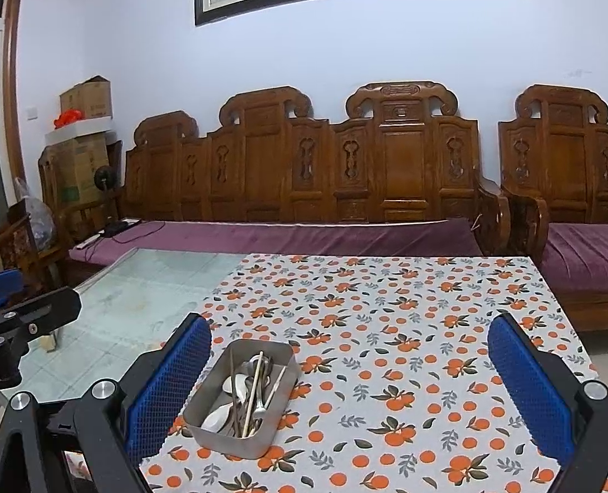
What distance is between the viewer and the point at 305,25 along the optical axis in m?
1.47

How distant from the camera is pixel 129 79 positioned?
1.92m

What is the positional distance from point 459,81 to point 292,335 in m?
1.36

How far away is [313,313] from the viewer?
743 mm

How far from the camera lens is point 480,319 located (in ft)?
2.04

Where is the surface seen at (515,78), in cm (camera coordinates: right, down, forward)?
(96.3, -78.1, 122.7)

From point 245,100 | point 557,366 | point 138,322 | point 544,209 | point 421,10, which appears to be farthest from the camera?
point 245,100

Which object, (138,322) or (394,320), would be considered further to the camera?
(138,322)

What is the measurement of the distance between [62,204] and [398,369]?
7.122 feet

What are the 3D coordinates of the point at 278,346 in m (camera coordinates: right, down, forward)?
(-0.046, 0.173, 0.576)

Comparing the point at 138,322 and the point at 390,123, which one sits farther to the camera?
the point at 390,123

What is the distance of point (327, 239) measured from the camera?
1.41 metres

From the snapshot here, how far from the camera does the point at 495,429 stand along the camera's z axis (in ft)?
1.25

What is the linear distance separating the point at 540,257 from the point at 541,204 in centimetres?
16.9

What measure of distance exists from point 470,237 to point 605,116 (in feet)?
3.21

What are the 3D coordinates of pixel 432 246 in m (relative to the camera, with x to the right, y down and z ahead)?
(0.486, 0.004, 1.237)

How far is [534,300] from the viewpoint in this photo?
637 mm

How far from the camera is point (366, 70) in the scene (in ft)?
4.80

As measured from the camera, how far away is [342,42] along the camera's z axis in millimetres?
1446

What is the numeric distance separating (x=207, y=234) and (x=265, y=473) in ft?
4.52

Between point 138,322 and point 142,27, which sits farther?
point 142,27

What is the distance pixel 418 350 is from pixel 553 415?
21.87 inches

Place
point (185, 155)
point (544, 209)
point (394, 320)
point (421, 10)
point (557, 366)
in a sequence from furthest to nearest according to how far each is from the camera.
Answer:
point (185, 155), point (421, 10), point (544, 209), point (394, 320), point (557, 366)
